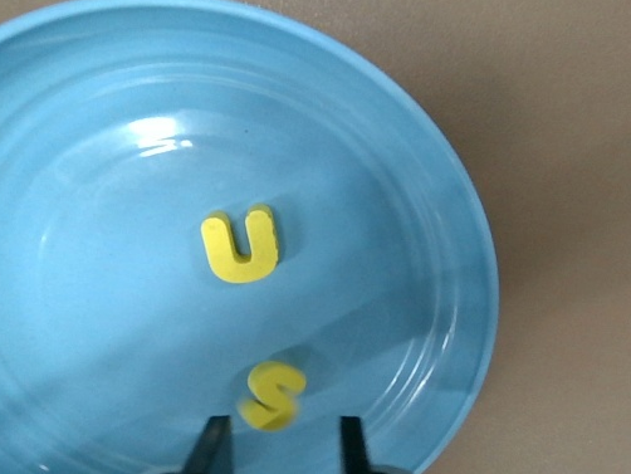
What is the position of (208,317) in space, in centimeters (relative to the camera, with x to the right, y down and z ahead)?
(-3.8, 2.9, 17.3)

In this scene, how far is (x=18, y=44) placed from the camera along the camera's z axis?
126mm

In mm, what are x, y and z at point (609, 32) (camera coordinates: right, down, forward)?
(94, -65, 158)

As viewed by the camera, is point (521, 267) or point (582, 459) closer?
point (521, 267)

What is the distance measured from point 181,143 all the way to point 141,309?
60mm

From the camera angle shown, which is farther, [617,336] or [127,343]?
[617,336]

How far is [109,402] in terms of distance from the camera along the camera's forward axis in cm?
18.1

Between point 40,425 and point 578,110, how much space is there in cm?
22.3

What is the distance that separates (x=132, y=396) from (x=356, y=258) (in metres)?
0.099

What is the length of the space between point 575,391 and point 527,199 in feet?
0.297

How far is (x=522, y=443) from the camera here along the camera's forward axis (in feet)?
0.686

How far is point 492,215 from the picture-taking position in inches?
6.89

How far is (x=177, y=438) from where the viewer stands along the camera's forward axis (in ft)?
0.610

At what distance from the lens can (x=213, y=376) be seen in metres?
0.180

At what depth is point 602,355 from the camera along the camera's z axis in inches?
7.77

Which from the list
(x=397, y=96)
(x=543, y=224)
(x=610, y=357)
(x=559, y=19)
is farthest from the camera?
(x=610, y=357)

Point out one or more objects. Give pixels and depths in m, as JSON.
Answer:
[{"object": "blue plate", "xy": [21, 116], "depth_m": 0.144}]

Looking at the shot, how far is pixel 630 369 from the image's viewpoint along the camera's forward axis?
0.658ft
